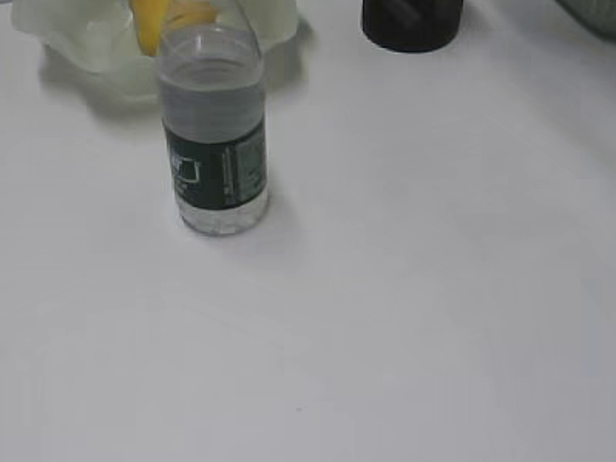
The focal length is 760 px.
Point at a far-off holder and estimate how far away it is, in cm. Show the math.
Position in the image: (411, 13)
Opposite edges: (362, 17), (460, 17)
Apparent size = 460 - 362 = 98 px
Physical size ~ 7.5 cm
Distance = focal length * physical size / apparent size = 760 * 7.5 / 98 = 58.2 cm
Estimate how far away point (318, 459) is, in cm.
38.0
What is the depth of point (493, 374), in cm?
41.0
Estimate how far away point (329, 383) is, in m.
0.41
